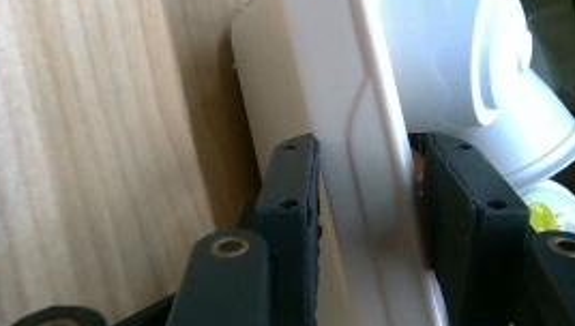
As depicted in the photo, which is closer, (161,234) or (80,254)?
(80,254)

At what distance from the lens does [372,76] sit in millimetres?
90

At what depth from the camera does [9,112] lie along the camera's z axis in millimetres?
91

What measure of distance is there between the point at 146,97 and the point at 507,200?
3.56 inches

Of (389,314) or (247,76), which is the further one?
(247,76)

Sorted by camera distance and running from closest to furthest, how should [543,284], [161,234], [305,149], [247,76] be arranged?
[543,284] < [305,149] < [161,234] < [247,76]

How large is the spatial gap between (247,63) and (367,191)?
0.227 ft

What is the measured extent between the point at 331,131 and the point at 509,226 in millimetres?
40

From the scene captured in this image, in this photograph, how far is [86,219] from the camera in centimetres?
10.1

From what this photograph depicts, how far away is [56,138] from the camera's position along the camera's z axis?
3.88 inches

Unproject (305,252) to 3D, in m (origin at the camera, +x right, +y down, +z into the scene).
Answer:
(0.003, 0.014, 0.074)

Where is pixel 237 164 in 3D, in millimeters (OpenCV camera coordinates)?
(-16, 0, 152)

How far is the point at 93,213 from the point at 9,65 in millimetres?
33

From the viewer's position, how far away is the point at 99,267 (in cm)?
10.2

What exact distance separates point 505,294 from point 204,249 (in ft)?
0.16

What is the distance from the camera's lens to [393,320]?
0.309ft

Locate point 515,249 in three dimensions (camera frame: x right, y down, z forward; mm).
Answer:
(35, 13, 70)

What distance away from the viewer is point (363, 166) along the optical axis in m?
0.09

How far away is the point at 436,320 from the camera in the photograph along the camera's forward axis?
0.294 ft

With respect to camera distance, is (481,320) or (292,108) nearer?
(481,320)

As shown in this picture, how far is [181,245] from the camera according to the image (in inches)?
4.89

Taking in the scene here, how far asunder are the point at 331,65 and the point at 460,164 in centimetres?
3.2

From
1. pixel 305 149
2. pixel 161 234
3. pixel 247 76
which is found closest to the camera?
pixel 305 149
